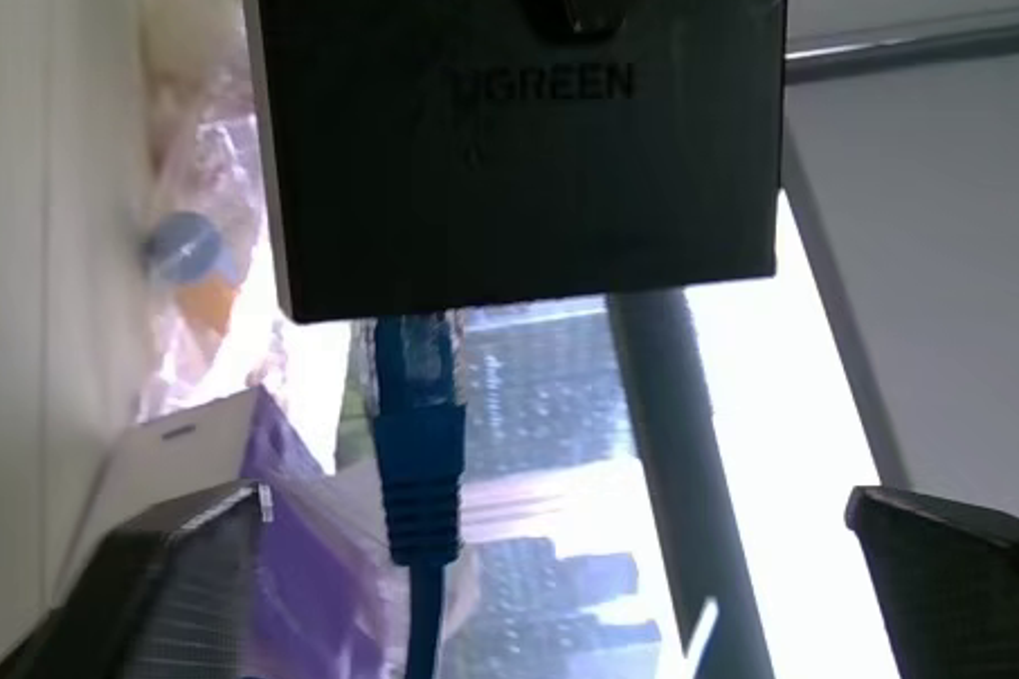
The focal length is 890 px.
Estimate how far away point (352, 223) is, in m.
0.09
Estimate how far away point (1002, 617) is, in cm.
7.4
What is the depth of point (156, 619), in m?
0.07
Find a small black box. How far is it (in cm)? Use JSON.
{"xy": [518, 109], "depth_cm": 9.1}
